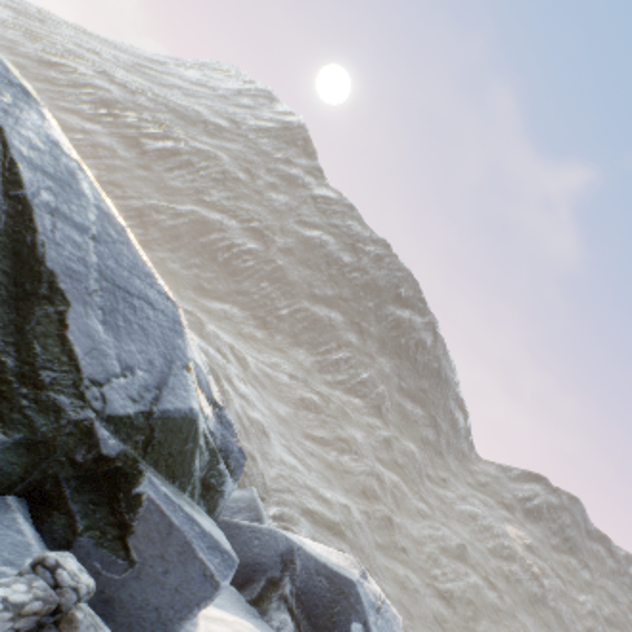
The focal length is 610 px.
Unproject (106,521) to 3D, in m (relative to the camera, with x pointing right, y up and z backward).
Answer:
(-3.36, -3.37, -9.87)

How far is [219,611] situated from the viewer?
1311cm

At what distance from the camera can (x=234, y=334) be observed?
233ft

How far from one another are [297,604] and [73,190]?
11.1 m

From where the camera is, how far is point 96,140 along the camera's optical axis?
81.6 m

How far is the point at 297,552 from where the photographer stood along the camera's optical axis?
54.3 ft

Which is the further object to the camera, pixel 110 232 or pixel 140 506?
pixel 110 232

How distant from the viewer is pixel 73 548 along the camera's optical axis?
9.55m

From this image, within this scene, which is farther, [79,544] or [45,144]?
[45,144]

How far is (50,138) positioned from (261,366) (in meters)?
52.5

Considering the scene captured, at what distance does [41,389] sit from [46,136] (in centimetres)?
517

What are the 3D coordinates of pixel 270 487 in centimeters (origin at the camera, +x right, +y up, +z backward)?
(-283, -1108, -3828)

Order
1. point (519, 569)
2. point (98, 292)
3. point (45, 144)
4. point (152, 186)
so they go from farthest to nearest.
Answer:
point (152, 186), point (519, 569), point (45, 144), point (98, 292)

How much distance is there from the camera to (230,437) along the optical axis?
15.3 meters

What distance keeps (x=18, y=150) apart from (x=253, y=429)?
33203mm

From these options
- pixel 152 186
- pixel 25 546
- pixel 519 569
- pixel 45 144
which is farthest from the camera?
pixel 152 186

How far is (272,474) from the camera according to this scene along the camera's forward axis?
40.3 meters

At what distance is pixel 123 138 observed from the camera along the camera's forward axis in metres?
85.1

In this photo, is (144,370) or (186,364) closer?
(144,370)

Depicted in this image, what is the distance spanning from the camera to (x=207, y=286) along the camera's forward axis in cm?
7619

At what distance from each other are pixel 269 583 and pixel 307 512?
23.4 m

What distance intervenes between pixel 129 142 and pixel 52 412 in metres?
80.9

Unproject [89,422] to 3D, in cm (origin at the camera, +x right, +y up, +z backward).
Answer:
(-348, -173, -979)
